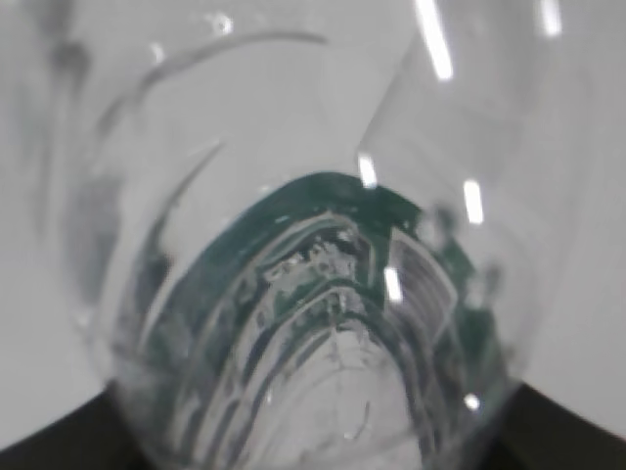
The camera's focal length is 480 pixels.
the point at column 110, row 437 camera distance (inches): 2.6
the point at column 26, row 271 observed depth (inches): 12.3
the point at column 591, row 444 distance to camera (inches): 2.5
